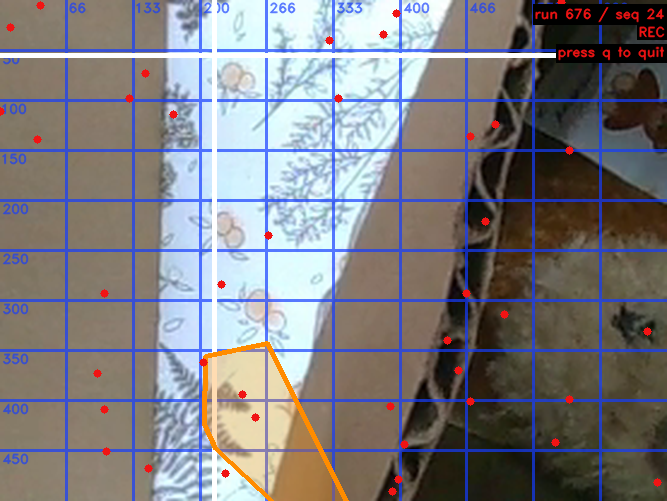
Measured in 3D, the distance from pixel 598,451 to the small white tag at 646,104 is 77 mm.
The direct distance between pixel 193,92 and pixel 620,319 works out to 248 mm.
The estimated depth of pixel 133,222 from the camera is 381 mm.
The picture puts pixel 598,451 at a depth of 194 mm.
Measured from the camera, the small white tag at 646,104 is 209 mm away.
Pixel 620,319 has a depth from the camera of 193 mm.
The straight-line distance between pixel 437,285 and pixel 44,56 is 279 mm.
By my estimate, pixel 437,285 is 80 mm from the camera.
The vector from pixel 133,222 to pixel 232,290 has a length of 49 mm.
